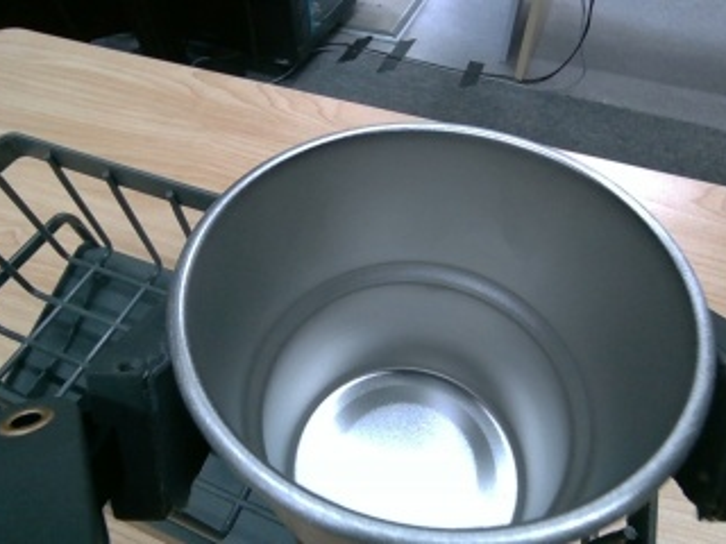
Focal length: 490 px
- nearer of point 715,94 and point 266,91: point 266,91
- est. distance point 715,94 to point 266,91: 1.64 metres
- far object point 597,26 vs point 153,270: point 597,26
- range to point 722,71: 1.53 metres
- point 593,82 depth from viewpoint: 1.52 metres
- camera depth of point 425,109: 1.47 metres
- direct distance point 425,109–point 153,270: 1.37 metres
